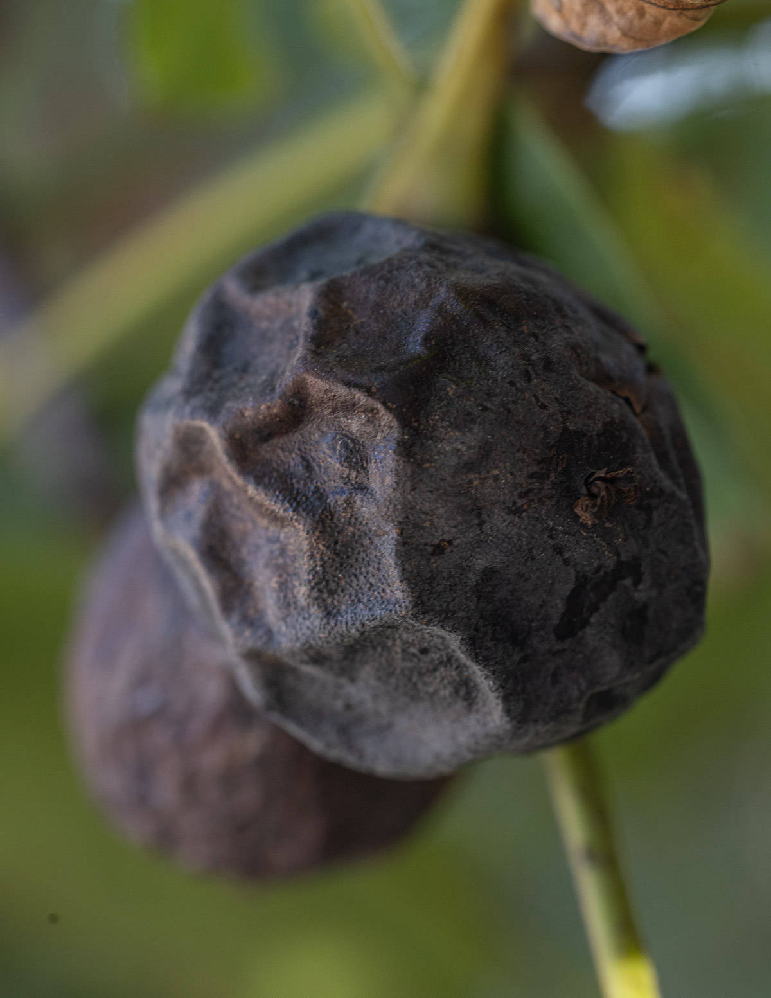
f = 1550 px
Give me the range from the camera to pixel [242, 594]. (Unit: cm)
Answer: About 10.8 cm from the camera.
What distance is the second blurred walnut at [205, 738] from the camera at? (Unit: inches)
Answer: About 5.2 in.
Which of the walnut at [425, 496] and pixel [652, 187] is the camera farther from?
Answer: Pixel [652, 187] is further away.
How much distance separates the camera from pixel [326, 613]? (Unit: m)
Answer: I'd say 0.103 m.
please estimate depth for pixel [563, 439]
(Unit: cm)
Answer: Around 10.2 cm.
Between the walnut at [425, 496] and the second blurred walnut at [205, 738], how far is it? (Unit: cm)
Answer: I'd say 4.1 cm.
